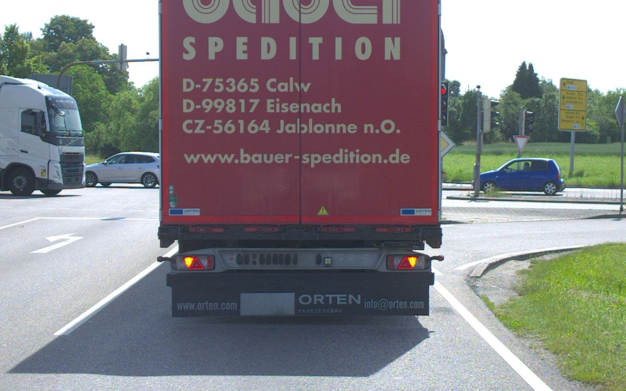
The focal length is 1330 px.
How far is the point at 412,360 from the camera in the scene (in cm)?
1033

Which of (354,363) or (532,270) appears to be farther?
(532,270)

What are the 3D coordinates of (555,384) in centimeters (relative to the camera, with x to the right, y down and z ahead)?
(169, 131, 925)

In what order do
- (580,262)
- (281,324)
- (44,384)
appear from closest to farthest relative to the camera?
(44,384)
(281,324)
(580,262)

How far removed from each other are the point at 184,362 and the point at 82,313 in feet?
10.8

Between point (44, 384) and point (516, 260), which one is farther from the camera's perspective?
point (516, 260)

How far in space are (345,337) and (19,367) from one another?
10.1 ft

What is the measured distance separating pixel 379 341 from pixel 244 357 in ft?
5.44

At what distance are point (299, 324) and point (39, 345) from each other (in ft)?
8.39

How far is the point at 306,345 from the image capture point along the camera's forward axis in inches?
448

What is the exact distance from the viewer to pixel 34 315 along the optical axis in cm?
1283

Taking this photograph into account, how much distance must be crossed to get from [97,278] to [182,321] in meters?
4.69

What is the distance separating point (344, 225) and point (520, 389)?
130 inches

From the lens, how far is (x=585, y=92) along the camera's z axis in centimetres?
6439

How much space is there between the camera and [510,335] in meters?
11.9

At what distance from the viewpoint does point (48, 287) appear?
15615 millimetres

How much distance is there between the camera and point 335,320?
1225 cm

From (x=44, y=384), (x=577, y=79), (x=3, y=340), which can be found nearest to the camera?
(x=44, y=384)

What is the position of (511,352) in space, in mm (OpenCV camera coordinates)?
(1604, 1257, 10749)

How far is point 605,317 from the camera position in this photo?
40.7ft

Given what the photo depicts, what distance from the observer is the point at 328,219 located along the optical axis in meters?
11.9

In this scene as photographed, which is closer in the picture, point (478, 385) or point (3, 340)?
point (478, 385)

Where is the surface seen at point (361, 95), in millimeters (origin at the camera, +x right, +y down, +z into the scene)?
(436, -900, 12026)
